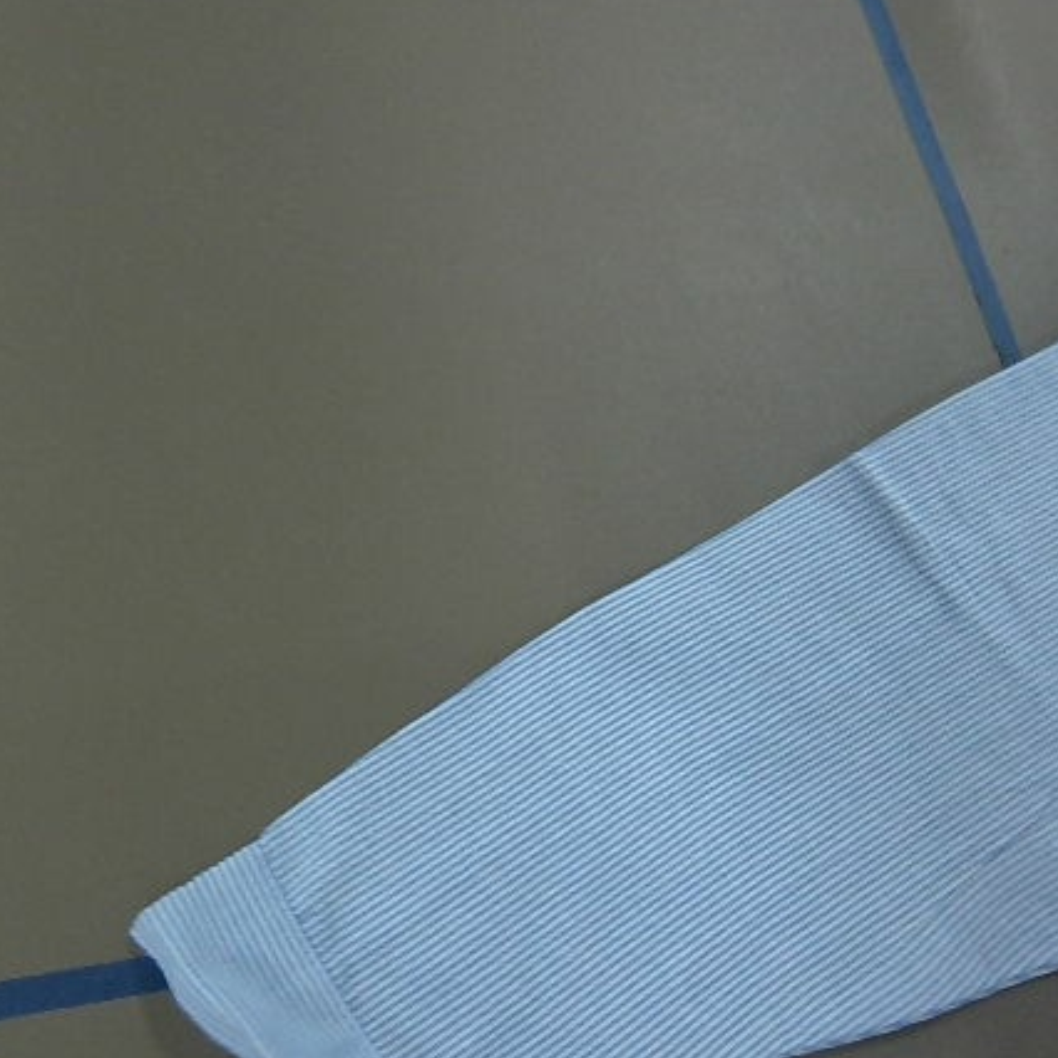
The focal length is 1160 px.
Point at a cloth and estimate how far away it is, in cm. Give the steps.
Pixel: (865, 768)
Edge pixels: (658, 570), (890, 1028)
Size in the image = √((890 - 658)² + (1028 - 570)²) = 513 px
Real size ≈ 15.2 cm
Depth = focal length · real size / size in the image = 1160 · 15.2 / 513 = 34.4 cm
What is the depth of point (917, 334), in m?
0.419
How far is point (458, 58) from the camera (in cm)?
43.5
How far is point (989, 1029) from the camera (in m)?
0.340
